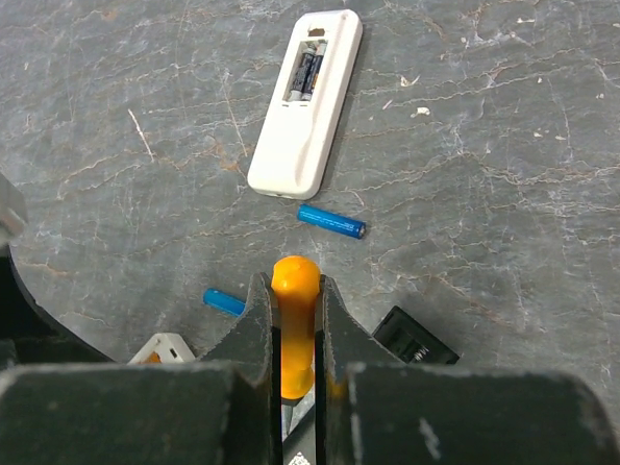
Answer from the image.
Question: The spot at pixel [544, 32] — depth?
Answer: 23.1 cm

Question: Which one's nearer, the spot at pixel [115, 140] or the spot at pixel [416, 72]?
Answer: the spot at pixel [416, 72]

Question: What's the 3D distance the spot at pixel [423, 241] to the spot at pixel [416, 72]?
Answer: 11.0 cm

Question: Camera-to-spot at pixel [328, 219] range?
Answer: 24.0 cm

